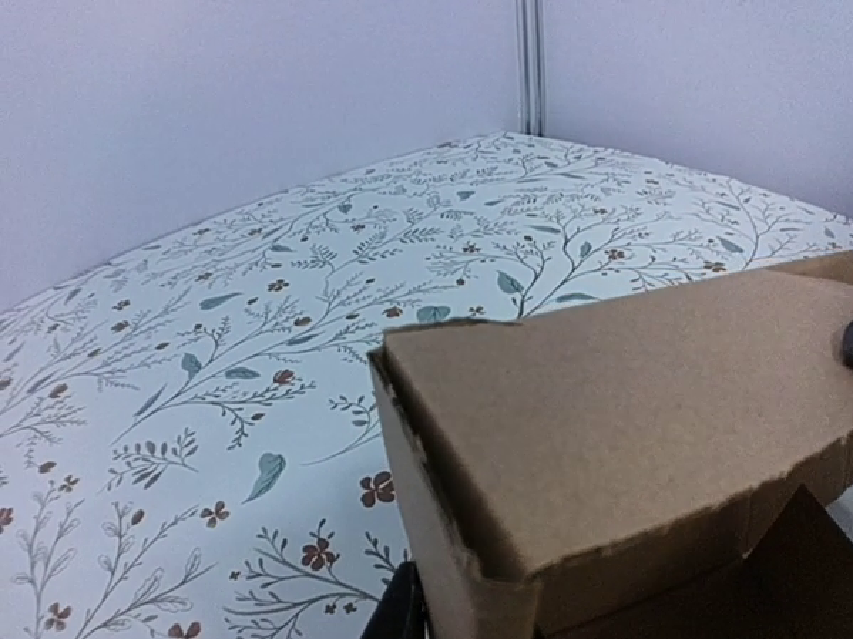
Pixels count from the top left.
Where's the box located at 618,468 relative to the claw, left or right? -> Right.
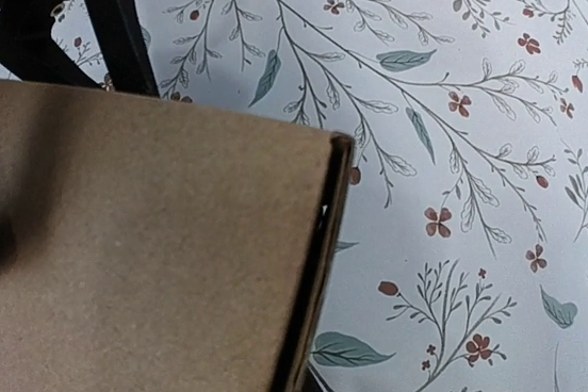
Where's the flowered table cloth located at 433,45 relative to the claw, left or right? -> Right.
